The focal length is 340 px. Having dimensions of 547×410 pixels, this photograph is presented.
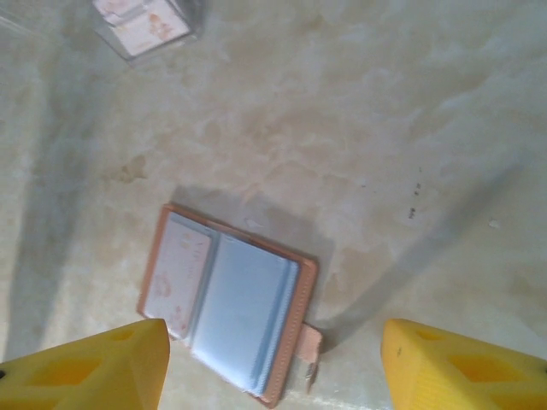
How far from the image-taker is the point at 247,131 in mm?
266

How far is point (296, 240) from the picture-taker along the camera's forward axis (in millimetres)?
232

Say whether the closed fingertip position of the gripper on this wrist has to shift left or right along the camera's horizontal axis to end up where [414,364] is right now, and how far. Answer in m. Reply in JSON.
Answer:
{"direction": "right", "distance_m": 0.031}

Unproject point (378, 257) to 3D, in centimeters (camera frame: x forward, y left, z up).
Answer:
(20.1, -6.3, -2.9)

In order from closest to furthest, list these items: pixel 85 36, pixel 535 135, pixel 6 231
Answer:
pixel 535 135
pixel 85 36
pixel 6 231

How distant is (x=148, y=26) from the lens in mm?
313

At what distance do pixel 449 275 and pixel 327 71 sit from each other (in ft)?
0.501

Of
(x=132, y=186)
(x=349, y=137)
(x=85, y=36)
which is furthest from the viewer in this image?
(x=85, y=36)

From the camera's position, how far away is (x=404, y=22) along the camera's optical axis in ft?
0.678

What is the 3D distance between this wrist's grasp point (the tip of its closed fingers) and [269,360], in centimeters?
14.7

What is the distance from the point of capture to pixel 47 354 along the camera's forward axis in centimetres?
6.9

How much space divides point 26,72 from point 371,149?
1.881 feet

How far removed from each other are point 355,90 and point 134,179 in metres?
0.233

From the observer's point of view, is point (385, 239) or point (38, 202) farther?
point (38, 202)

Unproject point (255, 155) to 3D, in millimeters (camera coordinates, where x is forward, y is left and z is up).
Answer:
(258, 14, 40)

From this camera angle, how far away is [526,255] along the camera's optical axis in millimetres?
163

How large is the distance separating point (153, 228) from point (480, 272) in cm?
26.3

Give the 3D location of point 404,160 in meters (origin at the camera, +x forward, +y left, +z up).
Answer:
(0.198, -0.077, 0.029)

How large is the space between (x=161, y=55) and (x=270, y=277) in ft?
0.831

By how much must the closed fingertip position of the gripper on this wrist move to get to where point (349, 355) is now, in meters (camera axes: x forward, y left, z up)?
(0.111, -0.045, -0.054)

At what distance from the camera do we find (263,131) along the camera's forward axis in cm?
25.7

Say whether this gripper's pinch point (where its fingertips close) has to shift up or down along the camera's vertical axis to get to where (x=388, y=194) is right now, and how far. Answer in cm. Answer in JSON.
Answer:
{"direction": "up", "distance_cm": 4.4}

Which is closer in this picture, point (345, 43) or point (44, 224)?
point (345, 43)

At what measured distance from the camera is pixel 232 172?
269 millimetres

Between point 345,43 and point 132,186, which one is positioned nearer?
point 345,43

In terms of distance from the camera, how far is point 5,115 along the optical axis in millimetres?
548

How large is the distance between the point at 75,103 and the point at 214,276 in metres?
0.324
